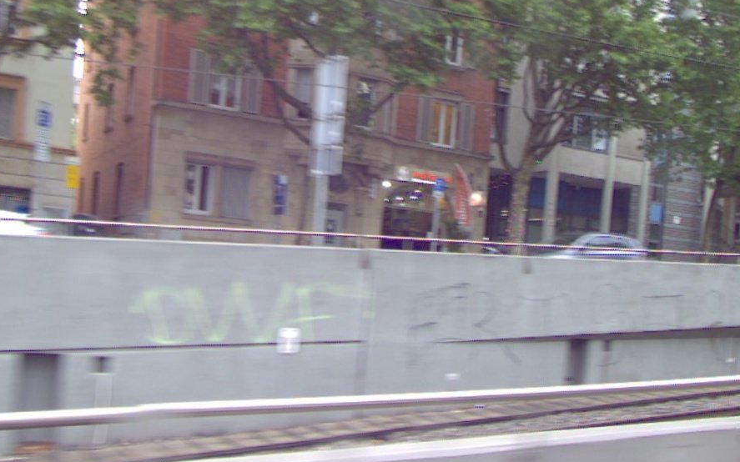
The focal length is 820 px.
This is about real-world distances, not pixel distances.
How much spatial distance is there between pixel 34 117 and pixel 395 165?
16257 mm

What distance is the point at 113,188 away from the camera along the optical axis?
113ft

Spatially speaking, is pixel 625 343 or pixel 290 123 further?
pixel 290 123

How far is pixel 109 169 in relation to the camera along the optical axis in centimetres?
3467

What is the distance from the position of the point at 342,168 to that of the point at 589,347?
60.7 feet

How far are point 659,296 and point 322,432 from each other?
28.3 ft

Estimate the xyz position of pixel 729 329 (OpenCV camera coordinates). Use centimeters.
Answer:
(790, 215, 1914)

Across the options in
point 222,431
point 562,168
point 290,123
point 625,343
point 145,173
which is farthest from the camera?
point 562,168

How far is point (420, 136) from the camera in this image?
35335mm

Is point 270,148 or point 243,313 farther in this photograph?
point 270,148

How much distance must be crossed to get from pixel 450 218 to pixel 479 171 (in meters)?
7.35

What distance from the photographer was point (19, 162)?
26941 millimetres

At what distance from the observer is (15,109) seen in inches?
1066

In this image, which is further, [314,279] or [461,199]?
[461,199]

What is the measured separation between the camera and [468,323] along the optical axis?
14.5 metres

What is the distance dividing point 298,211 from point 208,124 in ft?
19.8

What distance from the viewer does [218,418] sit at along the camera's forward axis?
11.8 meters

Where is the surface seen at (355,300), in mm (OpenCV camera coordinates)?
(-253, 1074, 13127)

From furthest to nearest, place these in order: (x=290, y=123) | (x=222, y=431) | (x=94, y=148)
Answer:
(x=94, y=148) > (x=290, y=123) > (x=222, y=431)

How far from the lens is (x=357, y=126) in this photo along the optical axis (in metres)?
28.2

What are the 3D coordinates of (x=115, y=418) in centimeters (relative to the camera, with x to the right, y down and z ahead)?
(-350, 246, 1084)

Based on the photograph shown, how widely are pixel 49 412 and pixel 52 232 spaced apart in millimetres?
3218

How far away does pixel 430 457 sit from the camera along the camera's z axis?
11.2 meters
